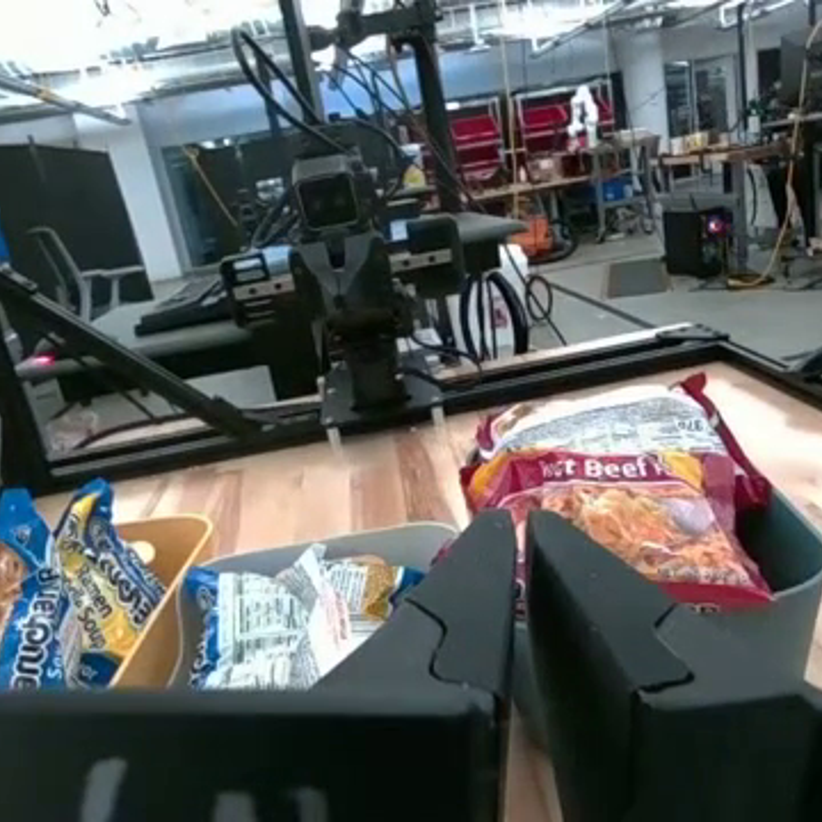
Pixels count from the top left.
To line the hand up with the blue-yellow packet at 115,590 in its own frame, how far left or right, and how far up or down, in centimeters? It's 18.2 centimeters left and 16.0 centimeters down.
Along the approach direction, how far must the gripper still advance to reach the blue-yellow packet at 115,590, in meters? Roughly 0.226 meters ahead of the tips.
